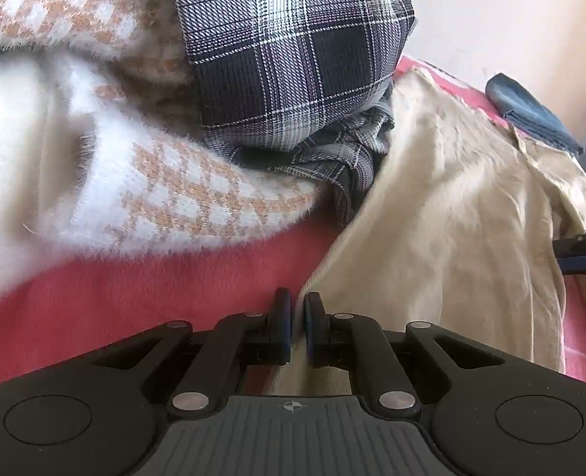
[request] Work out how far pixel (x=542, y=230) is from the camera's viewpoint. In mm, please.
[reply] It's 251 millimeters away.
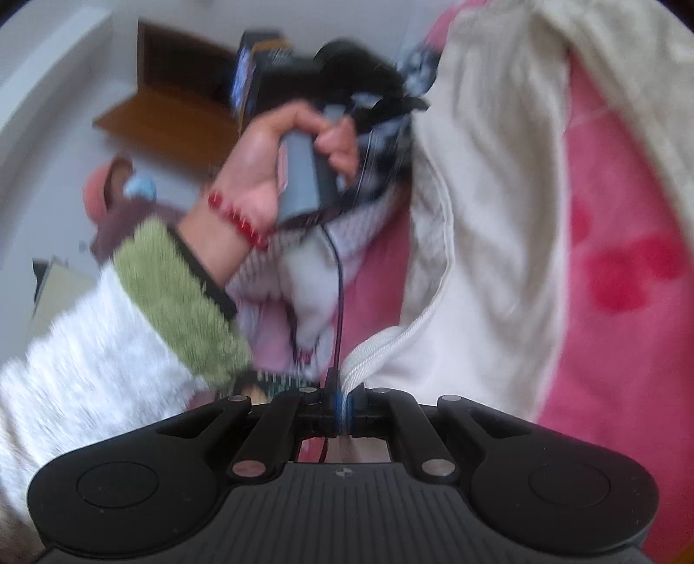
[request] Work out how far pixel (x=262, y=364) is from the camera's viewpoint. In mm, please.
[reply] It's 522 millimeters away.
